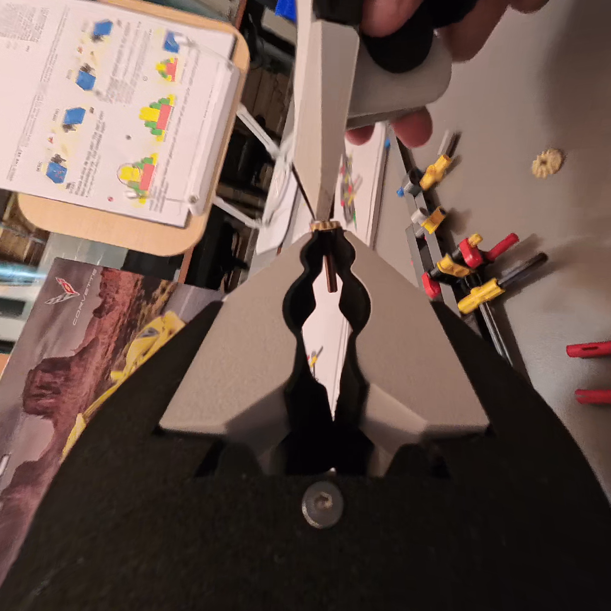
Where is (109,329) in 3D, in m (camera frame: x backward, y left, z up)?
(-0.416, 0.229, -0.025)

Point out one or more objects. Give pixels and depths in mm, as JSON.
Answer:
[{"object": "dull metal screw", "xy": [322, 504], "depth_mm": 56}]

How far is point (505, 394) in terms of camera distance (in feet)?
0.230

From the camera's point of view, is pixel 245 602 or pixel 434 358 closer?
pixel 245 602

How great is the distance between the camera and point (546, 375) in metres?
0.133

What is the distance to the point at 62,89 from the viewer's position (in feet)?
1.460

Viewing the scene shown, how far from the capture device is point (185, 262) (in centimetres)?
167.0

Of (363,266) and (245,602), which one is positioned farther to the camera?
(363,266)

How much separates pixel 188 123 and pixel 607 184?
0.467 m

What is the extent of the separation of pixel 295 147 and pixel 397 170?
0.165m

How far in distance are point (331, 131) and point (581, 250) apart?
0.112m

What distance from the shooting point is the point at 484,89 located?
7.37 inches

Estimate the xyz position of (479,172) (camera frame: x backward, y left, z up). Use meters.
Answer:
(-0.180, -0.101, 0.078)

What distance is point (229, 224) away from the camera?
218.8cm

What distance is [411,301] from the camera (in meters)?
0.095

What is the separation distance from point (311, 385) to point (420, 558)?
20.2 cm

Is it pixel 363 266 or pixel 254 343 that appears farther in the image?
pixel 363 266

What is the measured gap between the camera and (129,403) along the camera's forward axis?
7.3 cm
